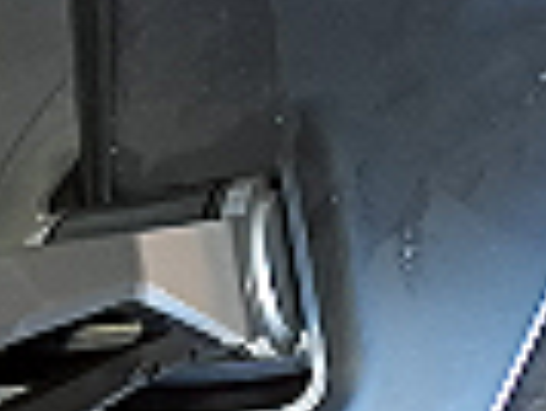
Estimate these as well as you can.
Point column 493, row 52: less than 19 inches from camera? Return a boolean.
true
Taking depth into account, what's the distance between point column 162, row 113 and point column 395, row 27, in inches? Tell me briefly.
Measured in 3D, the distance from point column 162, row 113 to point column 395, row 27 is 8.6 inches.
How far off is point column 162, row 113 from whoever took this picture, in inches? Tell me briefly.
In this image, the depth of point column 162, row 113 is roughly 19.5 inches.
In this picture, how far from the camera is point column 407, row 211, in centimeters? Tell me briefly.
Seen from the camera, point column 407, row 211 lies at a depth of 38.6 centimeters.
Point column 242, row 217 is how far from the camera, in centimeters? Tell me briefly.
The z-distance from the camera to point column 242, row 217 is 33.5 centimeters.
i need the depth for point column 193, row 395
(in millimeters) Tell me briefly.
In camera coordinates, point column 193, row 395 has a depth of 448 millimeters.
